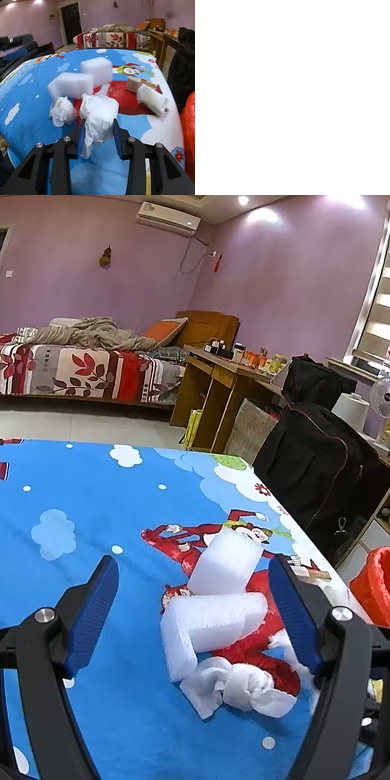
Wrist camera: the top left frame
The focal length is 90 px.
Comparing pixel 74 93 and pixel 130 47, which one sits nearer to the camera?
pixel 74 93

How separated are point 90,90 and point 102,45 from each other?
2.189m

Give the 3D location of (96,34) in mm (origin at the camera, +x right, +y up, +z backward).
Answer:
(-37, 1493, -1841)

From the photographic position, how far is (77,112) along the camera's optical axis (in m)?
0.183

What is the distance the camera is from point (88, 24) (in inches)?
111.24

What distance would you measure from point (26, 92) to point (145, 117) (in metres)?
0.383

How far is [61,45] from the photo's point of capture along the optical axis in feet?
11.561

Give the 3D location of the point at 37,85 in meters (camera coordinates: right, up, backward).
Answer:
(-0.220, 0.045, -0.286)

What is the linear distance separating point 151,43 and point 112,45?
0.944 m

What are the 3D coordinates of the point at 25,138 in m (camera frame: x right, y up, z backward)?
(-0.158, -0.088, -0.142)

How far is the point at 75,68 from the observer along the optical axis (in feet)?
1.085

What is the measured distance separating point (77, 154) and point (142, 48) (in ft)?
7.667

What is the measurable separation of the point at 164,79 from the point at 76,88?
0.888 feet

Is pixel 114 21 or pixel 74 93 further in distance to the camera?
pixel 114 21

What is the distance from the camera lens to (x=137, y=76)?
0.839 ft

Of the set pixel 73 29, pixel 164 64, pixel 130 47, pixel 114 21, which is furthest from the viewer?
pixel 73 29

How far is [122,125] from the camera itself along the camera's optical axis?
152mm

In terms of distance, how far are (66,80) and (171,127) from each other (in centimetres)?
23.5

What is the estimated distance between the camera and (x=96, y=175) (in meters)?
0.096

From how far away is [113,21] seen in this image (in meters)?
2.511

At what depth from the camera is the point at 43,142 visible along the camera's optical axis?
138mm

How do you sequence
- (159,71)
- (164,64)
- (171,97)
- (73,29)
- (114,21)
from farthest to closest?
(73,29)
(114,21)
(164,64)
(159,71)
(171,97)

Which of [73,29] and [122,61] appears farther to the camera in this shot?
[73,29]
